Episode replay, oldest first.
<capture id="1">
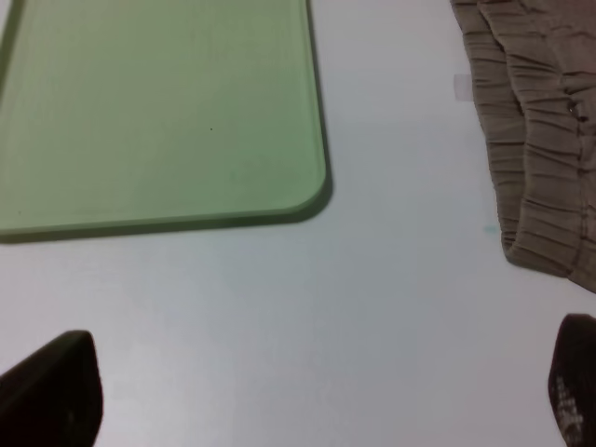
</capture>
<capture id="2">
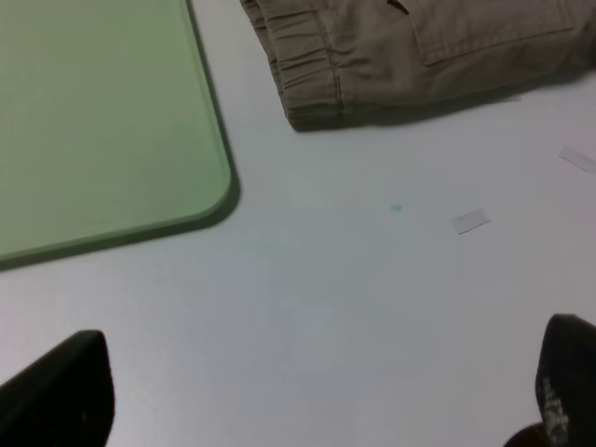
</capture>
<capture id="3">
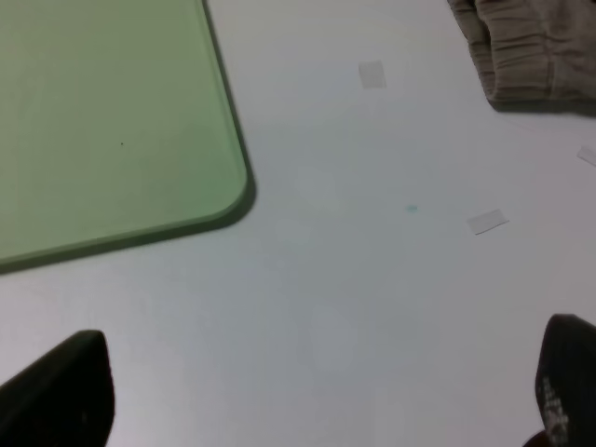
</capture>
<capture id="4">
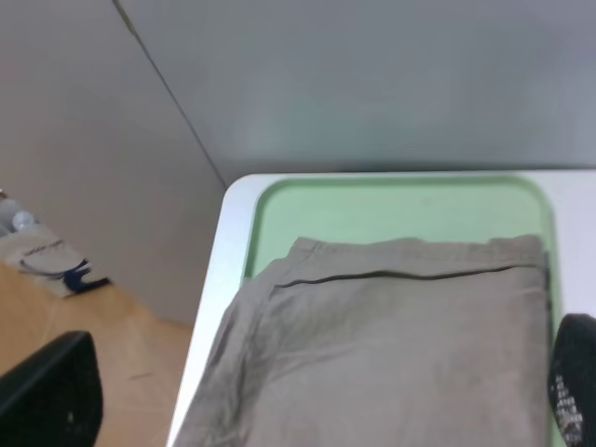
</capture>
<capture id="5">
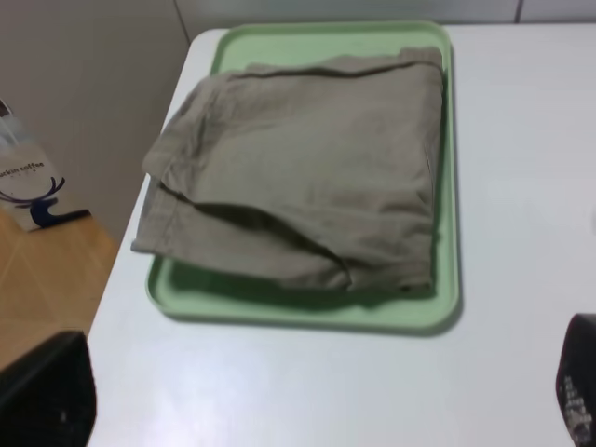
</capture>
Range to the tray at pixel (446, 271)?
46.5 cm

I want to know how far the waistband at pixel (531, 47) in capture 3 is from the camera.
44.4 cm

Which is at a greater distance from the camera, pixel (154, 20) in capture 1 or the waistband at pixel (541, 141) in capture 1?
pixel (154, 20) in capture 1

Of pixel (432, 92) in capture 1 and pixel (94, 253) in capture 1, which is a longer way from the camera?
pixel (432, 92) in capture 1

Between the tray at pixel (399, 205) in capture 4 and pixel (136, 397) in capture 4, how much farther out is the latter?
75.3 cm

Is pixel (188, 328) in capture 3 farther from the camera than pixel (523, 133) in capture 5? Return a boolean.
false

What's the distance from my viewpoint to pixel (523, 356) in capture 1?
35.0 cm

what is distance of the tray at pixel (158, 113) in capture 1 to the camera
44.0 cm

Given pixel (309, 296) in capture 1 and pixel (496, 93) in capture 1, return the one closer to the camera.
pixel (309, 296) in capture 1

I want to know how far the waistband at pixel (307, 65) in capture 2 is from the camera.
41.3 cm

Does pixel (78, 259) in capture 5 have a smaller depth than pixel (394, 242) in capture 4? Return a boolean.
false

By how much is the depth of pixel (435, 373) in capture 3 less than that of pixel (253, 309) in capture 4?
10.1 cm

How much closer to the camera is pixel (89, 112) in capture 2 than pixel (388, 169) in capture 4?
12.7 cm

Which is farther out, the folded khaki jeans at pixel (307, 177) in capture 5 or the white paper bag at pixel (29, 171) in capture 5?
the white paper bag

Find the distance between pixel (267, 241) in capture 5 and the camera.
46.5 cm

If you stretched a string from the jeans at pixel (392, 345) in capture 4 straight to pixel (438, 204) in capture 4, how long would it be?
14.0 cm

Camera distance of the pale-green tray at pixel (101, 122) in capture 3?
42.9 cm

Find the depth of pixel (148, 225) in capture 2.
38.4 cm

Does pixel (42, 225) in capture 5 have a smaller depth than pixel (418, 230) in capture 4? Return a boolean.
false

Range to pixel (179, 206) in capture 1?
39.9 cm

